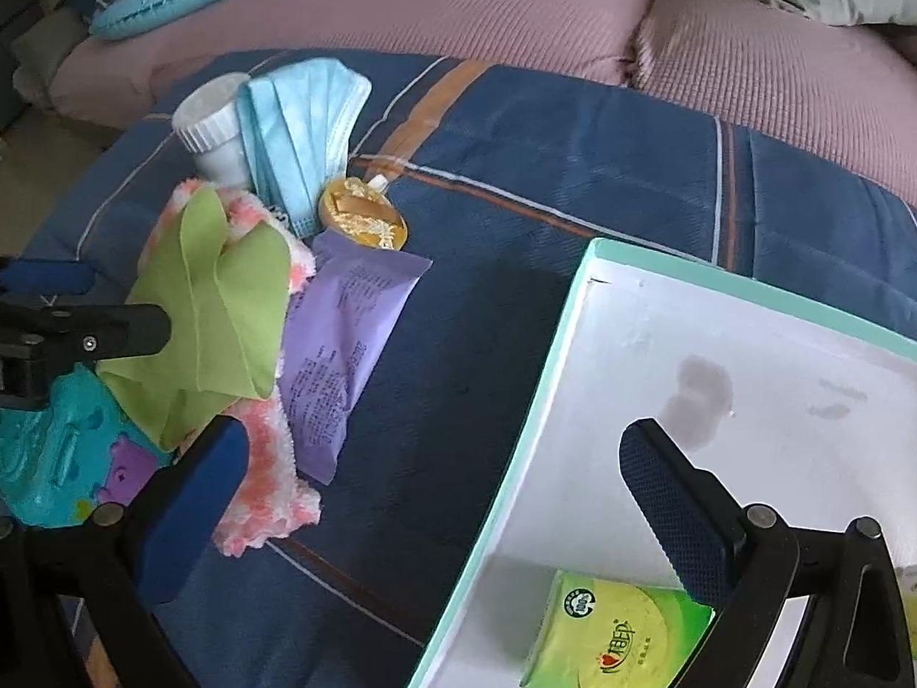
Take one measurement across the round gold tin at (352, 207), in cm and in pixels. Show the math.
Actual size ≈ 5.2 cm
Edge pixels: (322, 192), (407, 235)
Apparent size = √((407 - 322)² + (235 - 192)²) = 95 px
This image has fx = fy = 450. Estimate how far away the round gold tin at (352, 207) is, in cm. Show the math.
Distance = focal length · actual size / apparent size = 450 · 5.2 / 95 = 24.6 cm
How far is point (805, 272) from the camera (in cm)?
18.8
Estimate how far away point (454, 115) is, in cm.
29.7
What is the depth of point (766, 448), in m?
0.148
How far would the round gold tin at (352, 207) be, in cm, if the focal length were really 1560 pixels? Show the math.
Distance = focal length · actual size / apparent size = 1560 · 5.2 / 95 = 85.4 cm
